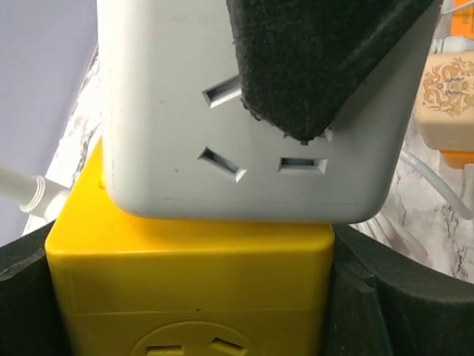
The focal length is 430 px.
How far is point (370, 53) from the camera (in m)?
0.059
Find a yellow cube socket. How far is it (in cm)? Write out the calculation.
Location: (188, 314)
Edges: (50, 270), (323, 308)
Size in the image = √((323 − 50)² + (308 − 270)²) = 276 px
Real size ≈ 5.7 cm
Depth = focal length × real size / size in the image = 430 × 5.7 / 276 = 8.9 cm
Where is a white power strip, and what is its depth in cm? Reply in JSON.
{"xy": [188, 154], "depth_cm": 7.5}
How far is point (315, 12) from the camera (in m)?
0.056
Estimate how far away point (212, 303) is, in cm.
8.9
